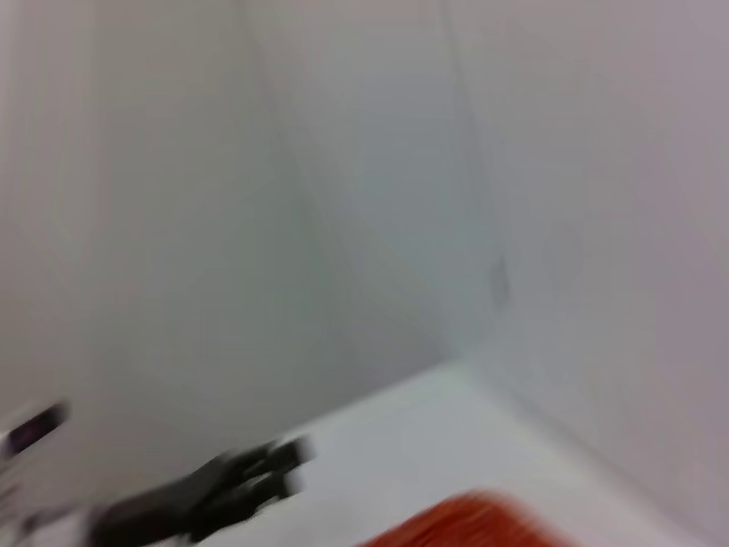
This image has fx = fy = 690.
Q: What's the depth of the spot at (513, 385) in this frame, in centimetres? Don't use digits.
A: sixty-six centimetres
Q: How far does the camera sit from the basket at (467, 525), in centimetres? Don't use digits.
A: forty-six centimetres
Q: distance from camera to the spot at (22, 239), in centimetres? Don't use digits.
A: eighty-two centimetres
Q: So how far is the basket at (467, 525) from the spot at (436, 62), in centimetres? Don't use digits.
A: thirty-six centimetres
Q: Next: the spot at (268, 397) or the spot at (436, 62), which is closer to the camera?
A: the spot at (436, 62)
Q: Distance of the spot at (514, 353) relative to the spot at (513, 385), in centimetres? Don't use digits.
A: four centimetres
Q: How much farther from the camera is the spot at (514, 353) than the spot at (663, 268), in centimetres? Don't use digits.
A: twenty-two centimetres
